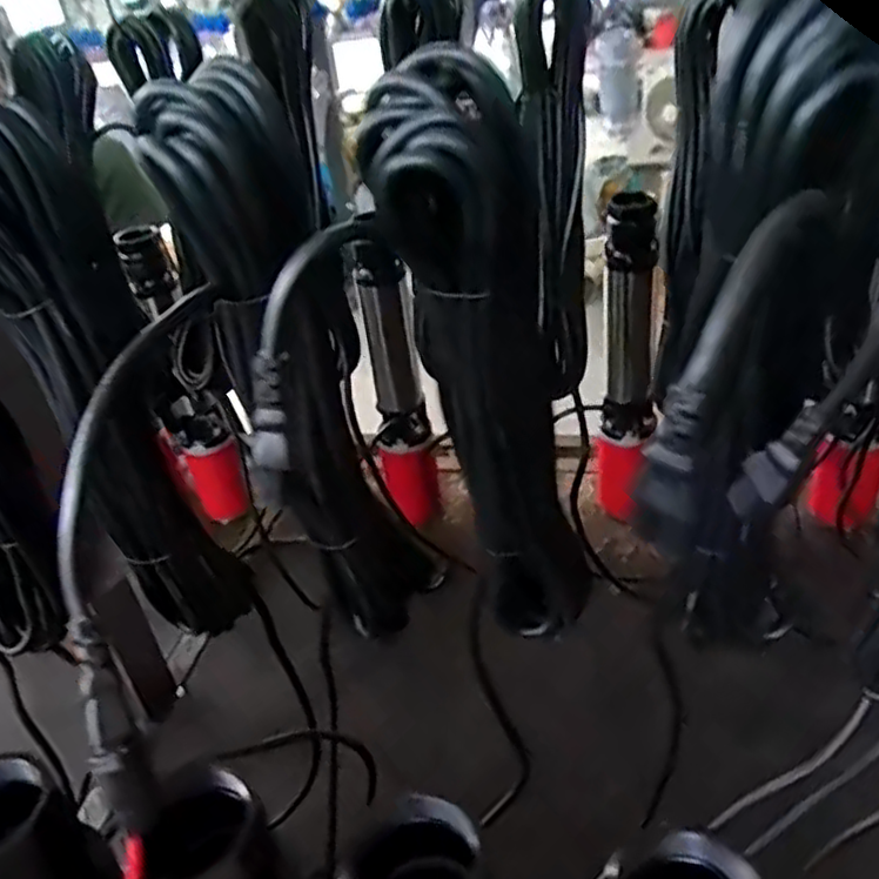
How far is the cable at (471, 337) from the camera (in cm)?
40.4
